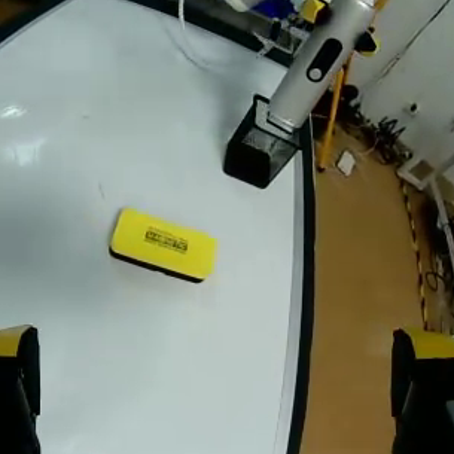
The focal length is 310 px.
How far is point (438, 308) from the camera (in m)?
1.67
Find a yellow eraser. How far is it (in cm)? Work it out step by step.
Pixel: (146, 241)
Edge pixels: (116, 231), (213, 262)
Apparent size = sqrt((213 - 116)^2 + (262 - 231)^2) = 102 px
Actual size: about 10.8 cm
Distance from the camera = focal length * actual size / apparent size = 310 * 10.8 / 102 = 32.8 cm
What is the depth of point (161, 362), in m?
0.27
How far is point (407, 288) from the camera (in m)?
1.64
